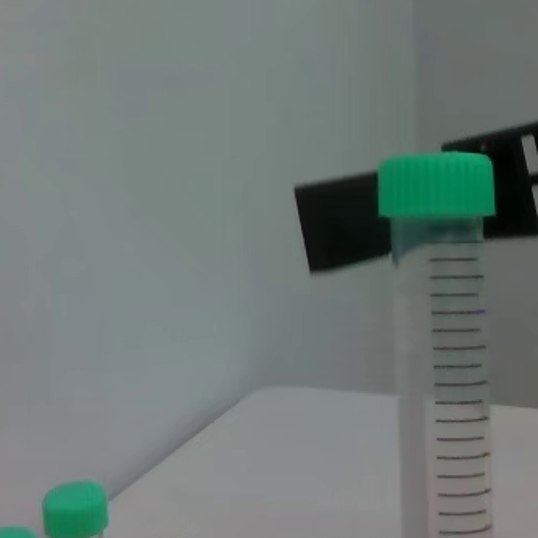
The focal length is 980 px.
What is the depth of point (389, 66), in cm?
92.3
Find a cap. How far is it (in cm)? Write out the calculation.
Location: (76, 504)
Endpoints: (42, 514), (106, 509)
Size in pixels = sqrt((106 - 42)^2 + (514 - 509)^2) = 64 px
Physical size: about 2.1 cm
Depth = focal length * physical size / size in pixels = 980 * 2.1 / 64 = 32.2 cm
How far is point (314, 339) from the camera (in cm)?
80.3
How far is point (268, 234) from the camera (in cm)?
73.4
